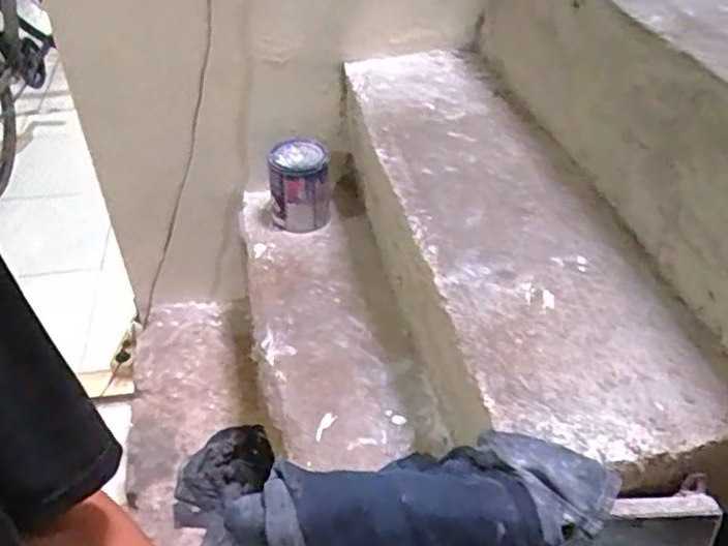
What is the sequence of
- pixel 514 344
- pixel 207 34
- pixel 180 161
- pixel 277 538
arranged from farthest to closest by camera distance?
1. pixel 180 161
2. pixel 207 34
3. pixel 514 344
4. pixel 277 538

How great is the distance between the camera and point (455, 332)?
74.3 cm

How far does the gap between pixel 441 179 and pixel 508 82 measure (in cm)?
26.1

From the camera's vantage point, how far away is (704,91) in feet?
2.084

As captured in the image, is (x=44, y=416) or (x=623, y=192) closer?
(x=44, y=416)

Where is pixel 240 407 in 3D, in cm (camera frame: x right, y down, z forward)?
(-22.4, 24.5, 125.8)

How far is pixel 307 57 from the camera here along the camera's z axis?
113.6 cm

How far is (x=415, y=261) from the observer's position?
2.856 feet

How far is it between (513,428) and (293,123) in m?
0.720

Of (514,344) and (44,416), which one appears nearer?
(44,416)

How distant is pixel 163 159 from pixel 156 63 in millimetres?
200

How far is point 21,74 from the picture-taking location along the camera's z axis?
2199mm

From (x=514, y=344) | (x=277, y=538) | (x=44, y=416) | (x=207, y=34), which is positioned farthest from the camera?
(x=207, y=34)

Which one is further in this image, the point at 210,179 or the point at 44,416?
the point at 210,179

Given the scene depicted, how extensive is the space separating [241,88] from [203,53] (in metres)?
0.082

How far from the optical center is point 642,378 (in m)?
0.676

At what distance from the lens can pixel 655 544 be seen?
2.143 feet

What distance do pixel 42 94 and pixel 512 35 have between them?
181.8cm

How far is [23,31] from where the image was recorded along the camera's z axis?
7.749 ft

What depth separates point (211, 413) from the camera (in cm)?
125.5

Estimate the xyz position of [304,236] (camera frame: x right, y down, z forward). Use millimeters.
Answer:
(-104, -64, 1213)

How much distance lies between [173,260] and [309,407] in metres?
0.592

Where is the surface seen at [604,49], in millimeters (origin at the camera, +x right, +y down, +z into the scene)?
(278, -259, 801)
